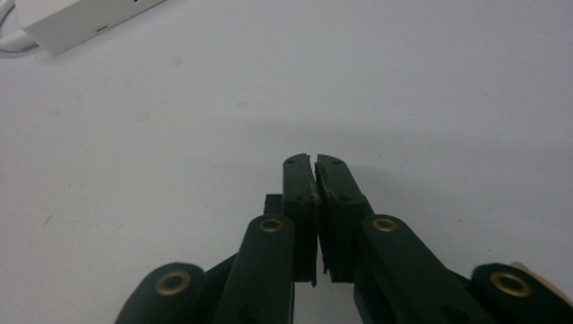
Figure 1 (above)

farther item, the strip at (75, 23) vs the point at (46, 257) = the strip at (75, 23)
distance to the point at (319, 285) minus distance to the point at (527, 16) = -4.1 cm
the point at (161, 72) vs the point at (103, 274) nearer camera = the point at (103, 274)
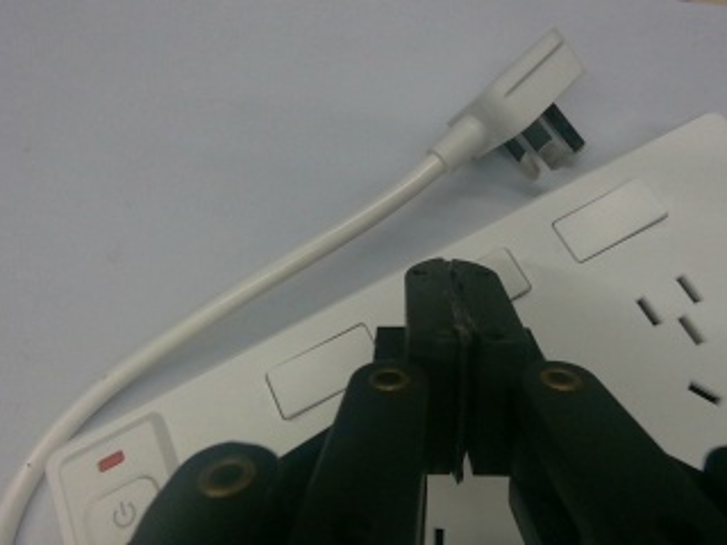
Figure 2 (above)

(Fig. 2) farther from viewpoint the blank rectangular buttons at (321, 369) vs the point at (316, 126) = the point at (316, 126)
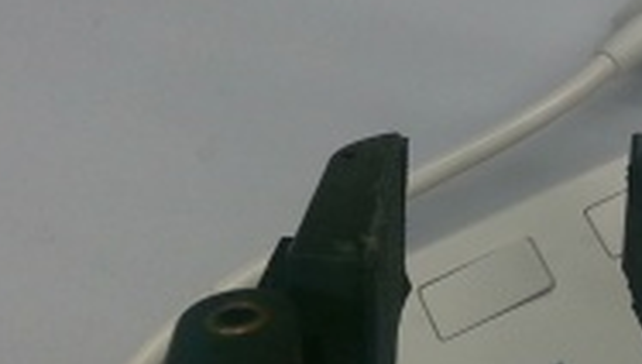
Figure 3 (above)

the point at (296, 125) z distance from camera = 22.8 cm
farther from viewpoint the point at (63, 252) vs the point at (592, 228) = the point at (63, 252)
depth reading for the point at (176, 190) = 22.8 cm
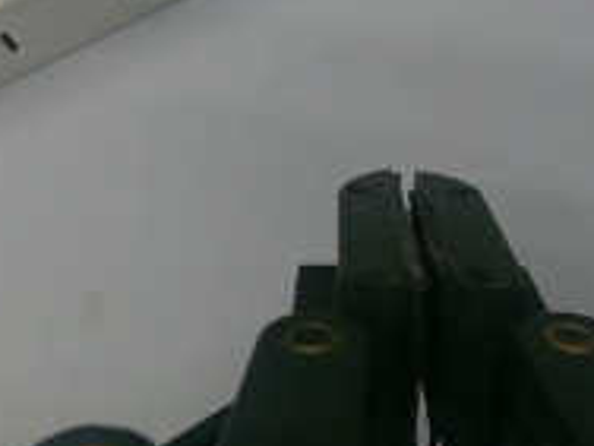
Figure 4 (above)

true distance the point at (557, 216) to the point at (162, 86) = 9.7 cm
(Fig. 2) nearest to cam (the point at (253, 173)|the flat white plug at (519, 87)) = the flat white plug at (519, 87)
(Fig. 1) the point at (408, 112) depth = 14.3 cm
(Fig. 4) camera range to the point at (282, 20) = 16.9 cm
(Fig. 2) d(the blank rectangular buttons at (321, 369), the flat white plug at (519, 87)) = 9.5 cm
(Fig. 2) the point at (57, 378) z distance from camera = 17.1 cm
